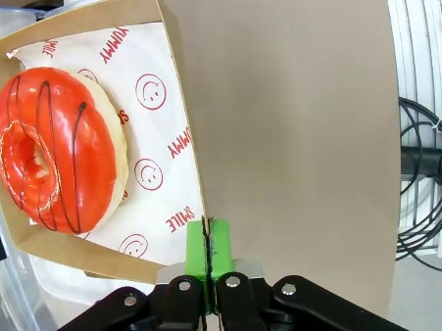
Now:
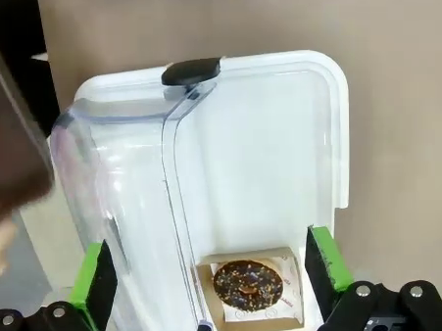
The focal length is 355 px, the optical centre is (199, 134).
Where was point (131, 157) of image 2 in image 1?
hidden
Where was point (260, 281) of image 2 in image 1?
hidden
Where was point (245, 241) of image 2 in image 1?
hidden
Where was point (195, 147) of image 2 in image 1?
hidden
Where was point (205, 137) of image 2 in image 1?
hidden
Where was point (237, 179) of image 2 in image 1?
hidden
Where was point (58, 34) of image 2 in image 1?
out of view
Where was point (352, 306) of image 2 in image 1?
on the gripper
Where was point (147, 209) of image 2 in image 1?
hidden
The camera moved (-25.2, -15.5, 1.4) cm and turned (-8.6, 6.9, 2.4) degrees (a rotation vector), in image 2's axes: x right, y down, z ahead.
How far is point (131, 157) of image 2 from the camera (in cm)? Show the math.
Same point in image 1: hidden, so can't triangulate
Depth by eye ≈ 43.1 cm
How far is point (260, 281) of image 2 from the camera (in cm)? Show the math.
Same point in image 1: hidden, so can't triangulate
Depth by eye ≈ 42.2 cm
